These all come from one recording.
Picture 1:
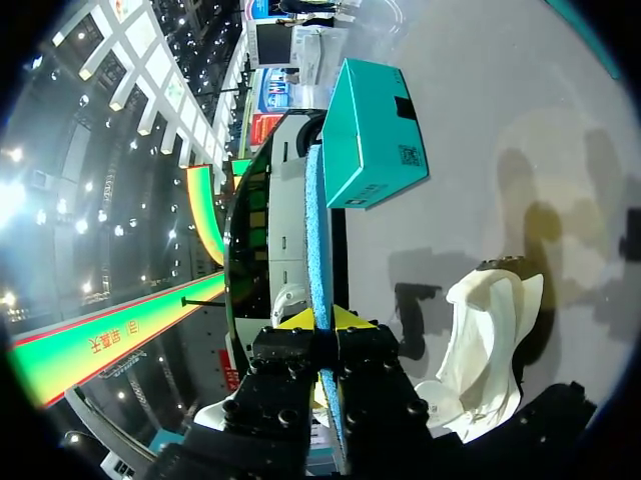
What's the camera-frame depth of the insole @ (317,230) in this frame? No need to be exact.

0.1 m

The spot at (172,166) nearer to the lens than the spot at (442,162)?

nope

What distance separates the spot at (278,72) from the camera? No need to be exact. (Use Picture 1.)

5.9 m

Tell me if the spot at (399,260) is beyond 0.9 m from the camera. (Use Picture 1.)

nope

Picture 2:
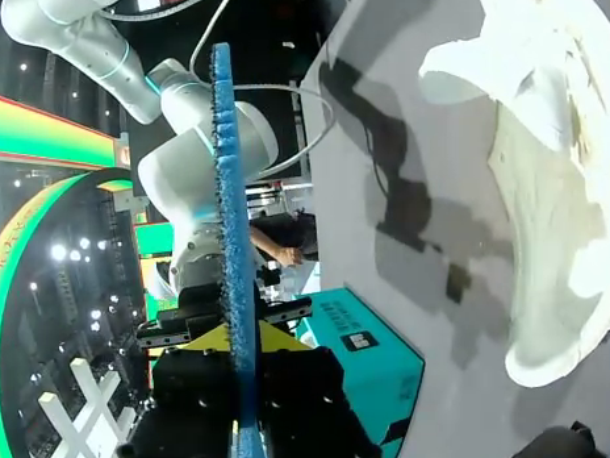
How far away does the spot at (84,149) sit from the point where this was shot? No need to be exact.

3.8 m

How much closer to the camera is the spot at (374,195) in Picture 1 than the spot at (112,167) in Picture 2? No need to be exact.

4.2 m

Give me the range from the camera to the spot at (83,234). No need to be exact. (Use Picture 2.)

4.4 m

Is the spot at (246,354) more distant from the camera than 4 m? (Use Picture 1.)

nope

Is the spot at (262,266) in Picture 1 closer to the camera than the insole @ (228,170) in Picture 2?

nope

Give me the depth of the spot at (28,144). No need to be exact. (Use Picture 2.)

2.4 m

